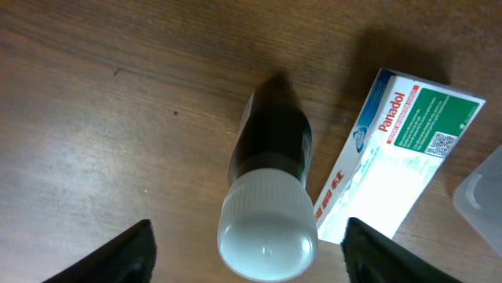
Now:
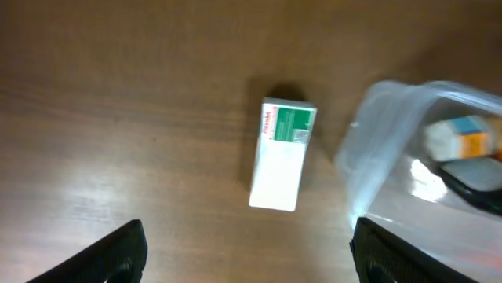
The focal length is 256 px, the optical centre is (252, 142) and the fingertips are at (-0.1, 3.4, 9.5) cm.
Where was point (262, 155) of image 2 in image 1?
[364, 168]
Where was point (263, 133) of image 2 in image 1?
[378, 130]
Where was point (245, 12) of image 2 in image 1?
out of view
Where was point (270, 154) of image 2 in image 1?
[378, 168]
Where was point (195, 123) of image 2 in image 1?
[249, 95]
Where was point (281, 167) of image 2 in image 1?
[389, 192]
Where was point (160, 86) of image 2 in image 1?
[203, 19]
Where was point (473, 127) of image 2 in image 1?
out of view
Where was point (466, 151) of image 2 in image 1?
out of view
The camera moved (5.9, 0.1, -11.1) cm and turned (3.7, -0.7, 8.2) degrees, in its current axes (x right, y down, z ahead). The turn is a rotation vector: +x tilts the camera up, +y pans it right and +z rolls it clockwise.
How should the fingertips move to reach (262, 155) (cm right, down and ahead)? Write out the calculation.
Match in image 1: (364, 168)
Lens distortion: small
Without the rotation = (364, 168) rotated by (-3.7, 0.7, -8.2) degrees = (372, 168)
Disparity in x = 372 − 262 = 110 px
Pixels from centre = 372 − 252 = 120 px
Depth = (focal length × move right − pixels from centre × move ahead) ÷ disparity = (256 × 5.9 − 120 × (-11.1)) ÷ 110 = (1510.4 − (-1332)) ÷ 110 = 2842.4 ÷ 110 = 25.8 cm
Right of the camera = (x − centre x) × depth ÷ focal length = (262 − 252) × 25.8 ÷ 256 = 1.0 cm
Down from the camera = (y − centre y) × depth ÷ focal length = (155 − 142) × 25.8 ÷ 256 = 1.3 cm
Offset = (right, down, depth) − fingertips = (1.0, 1.3, 25.8) − (-0.1, 3.4, 9.5) = (1.1, -2.1, 16.3) cm
If I closed now, would that point be between the fingertips? no
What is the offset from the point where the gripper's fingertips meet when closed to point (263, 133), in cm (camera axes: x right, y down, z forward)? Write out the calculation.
Match in image 1: (378, 130)
Lens distortion: small
Without the rotation = (378, 130) rotated by (-3.7, 0.7, -8.2) degrees = (380, 128)
Disparity in x = 380 − 263 = 117 px
Pixels from centre = 380 − 252 = 128 px
Depth = (focal length × move right − pixels from centre × move ahead) ÷ disparity = (256 × 5.9 − 128 × (-11.1)) ÷ 117 = (1510.4 − (-1420.8)) ÷ 117 = 2931.2 ÷ 117 = 25.1 cm
Right of the camera = (x − centre x) × depth ÷ focal length = (263 − 252) × 25.1 ÷ 256 = 1.1 cm
Down from the camera = (y − centre y) × depth ÷ focal length = (133 − 142) × 25.1 ÷ 256 = -0.9 cm
Offset = (right, down, depth) − fingertips = (1.1, -0.9, 25.1) − (-0.1, 3.4, 9.5) = (1.2, -4.3, 15.6) cm
If I closed now, would that point be between the fingertips? no
